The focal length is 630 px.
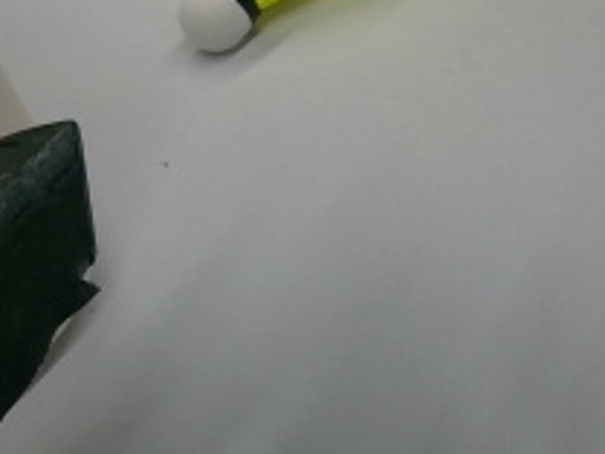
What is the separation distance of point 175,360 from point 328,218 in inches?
2.19

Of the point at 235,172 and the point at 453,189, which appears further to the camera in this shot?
the point at 235,172

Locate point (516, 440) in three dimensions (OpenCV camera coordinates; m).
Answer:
(0.044, 0.044, 0.130)

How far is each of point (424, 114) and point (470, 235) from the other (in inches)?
1.99

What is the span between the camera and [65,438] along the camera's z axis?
5.90 inches

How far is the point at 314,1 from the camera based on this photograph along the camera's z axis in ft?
0.828

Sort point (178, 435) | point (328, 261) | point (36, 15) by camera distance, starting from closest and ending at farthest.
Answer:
1. point (178, 435)
2. point (328, 261)
3. point (36, 15)

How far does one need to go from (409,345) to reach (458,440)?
0.95 inches

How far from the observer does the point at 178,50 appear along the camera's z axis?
246 millimetres

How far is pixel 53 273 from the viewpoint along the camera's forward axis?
0.297 feet

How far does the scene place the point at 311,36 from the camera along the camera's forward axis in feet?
0.776

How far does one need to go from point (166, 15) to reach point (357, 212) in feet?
0.474

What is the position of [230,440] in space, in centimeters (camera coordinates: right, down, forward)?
(-1.6, 4.7, 14.2)

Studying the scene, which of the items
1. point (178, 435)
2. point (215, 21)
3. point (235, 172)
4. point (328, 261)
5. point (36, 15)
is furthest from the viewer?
point (36, 15)

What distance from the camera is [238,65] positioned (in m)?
0.233

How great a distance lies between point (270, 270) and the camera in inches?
6.69

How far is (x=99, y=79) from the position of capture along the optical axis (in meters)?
0.243

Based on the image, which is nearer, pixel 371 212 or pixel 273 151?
pixel 371 212

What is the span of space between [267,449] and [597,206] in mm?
103

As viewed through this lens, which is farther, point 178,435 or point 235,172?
point 235,172

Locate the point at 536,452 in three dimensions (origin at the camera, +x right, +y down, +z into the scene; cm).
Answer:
(4.7, 4.5, 12.8)

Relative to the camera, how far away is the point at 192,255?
17.8 cm
